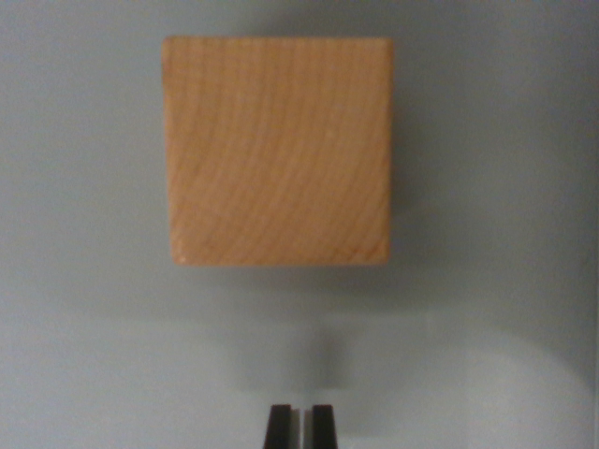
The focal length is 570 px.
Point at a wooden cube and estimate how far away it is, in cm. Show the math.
Position in the image: (277, 123)
Opposite edges: (277, 38), (277, 264)
Size in the image = 264 - 38 = 226 px
Physical size ≈ 4.3 cm
Distance from the camera = focal length * physical size / size in the image = 570 * 4.3 / 226 = 10.8 cm
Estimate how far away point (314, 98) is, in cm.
10.8
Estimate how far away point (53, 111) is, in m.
0.150
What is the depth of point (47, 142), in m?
0.151
